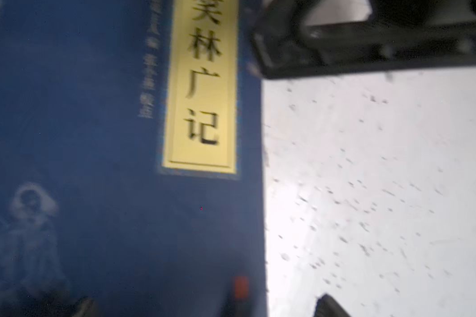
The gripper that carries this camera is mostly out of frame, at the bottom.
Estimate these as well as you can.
The angled navy book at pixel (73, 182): left or right of the hand?
left
In the wrist camera's image, what's the vertical gap between the yellow label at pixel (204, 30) and the gripper's pointing direction? [cm] Roughly is fine.
7 up
How much more forward travel do the fingers need to be level with the yellow label? [cm] Roughly is fine. Just the number.
8
